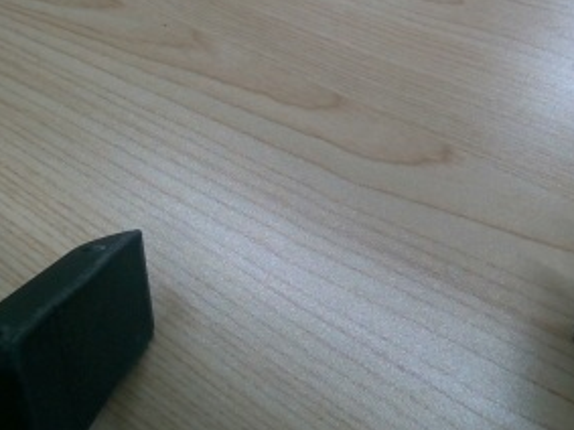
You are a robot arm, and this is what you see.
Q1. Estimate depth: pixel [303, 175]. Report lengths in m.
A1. 0.114m, roughly.

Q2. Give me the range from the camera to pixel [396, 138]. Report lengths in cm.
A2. 11.7cm from the camera.

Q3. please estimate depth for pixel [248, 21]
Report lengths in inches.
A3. Depth: 5.6in.

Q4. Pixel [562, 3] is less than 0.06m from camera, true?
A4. No

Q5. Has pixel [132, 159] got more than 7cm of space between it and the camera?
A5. Yes

